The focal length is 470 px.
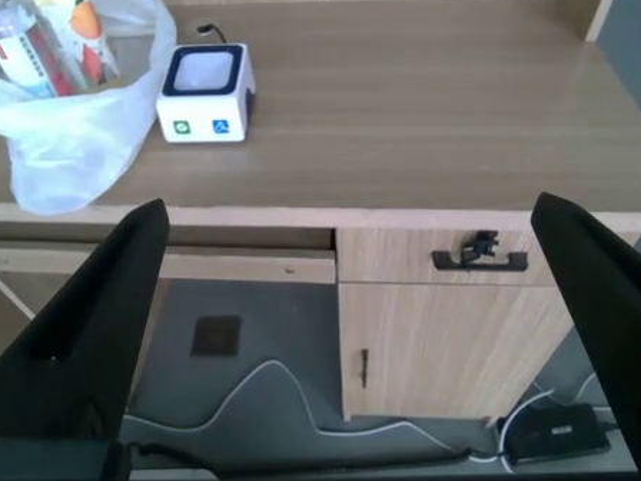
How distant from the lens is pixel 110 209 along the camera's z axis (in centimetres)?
45.7

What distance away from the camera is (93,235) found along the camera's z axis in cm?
53.9

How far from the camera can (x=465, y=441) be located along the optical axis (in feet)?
3.300

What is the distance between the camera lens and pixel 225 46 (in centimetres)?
52.3

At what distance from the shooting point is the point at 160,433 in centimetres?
92.8

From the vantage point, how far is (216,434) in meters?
0.926
